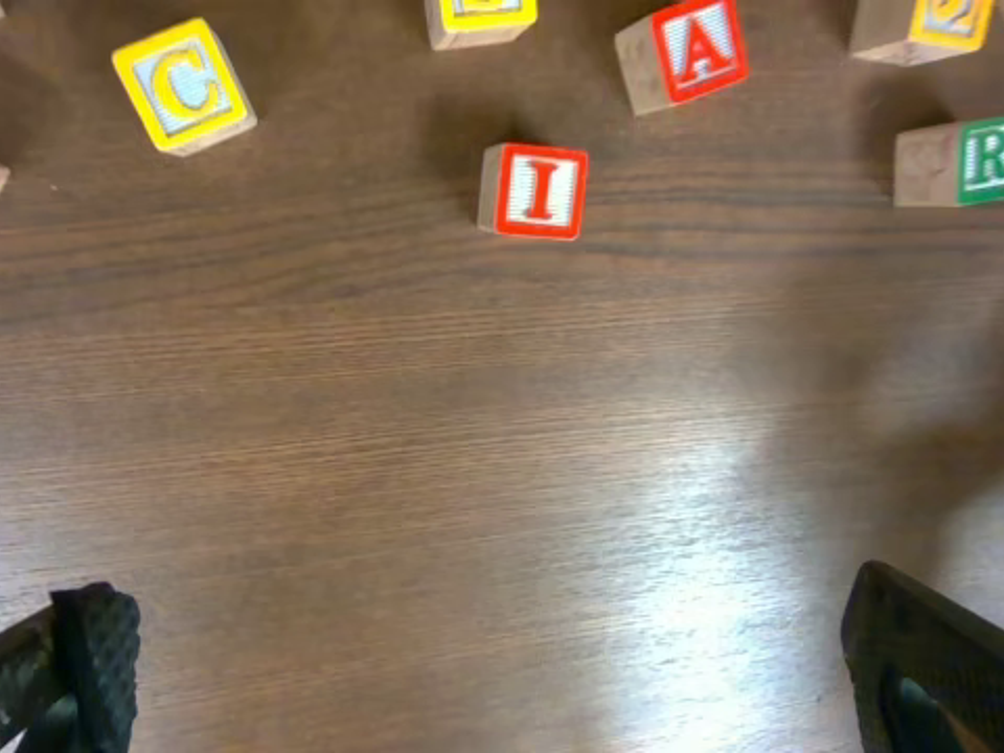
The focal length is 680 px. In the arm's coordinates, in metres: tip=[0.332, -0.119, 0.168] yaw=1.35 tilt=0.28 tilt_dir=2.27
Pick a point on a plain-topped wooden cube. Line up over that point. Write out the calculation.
Plain-topped wooden cube: pixel (913, 32)
Going straight down, the gripper lands at: (390, 359)
Error right in the image ≈ 0.185 m
Error up in the image ≈ 0.120 m
Image right, in the arm's axes = (cos(yaw), sin(yaw)) = (cos(1.35), sin(1.35)) = (0.219, 0.976)
Image up, in the arm's axes = (-sin(yaw), cos(yaw)) = (-0.976, 0.219)
Move = error right × image right + error up × image up = 0.185 × (0.219, 0.976) + 0.120 × (-0.976, 0.219) = (-0.077, 0.207) m
New position = tip + move = (0.332, -0.119) + (-0.077, 0.207) = (0.255, 0.088) m
Length of the move = √((-0.077)² + 0.207²) = 0.221 m
Lined up to begin with (within 0.02 m)? 0.221 ≥ 0.02, so no
